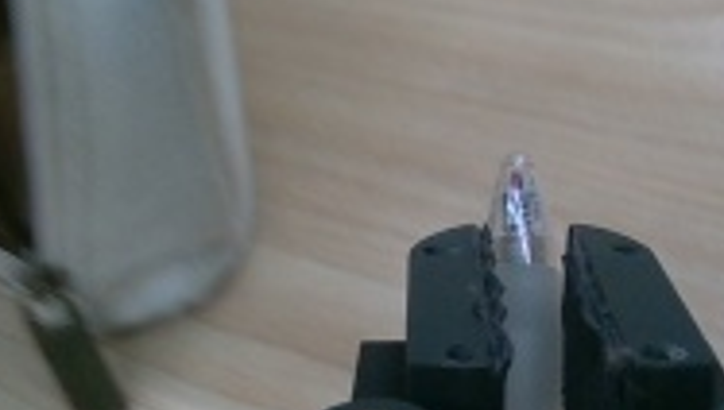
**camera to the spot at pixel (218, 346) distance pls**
0.165m.

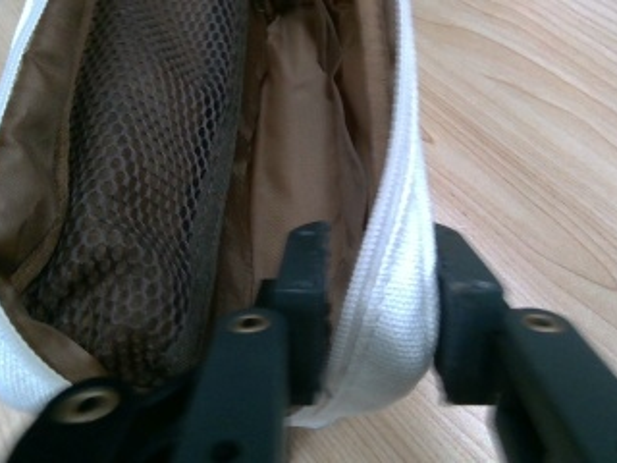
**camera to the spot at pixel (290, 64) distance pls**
0.224m.

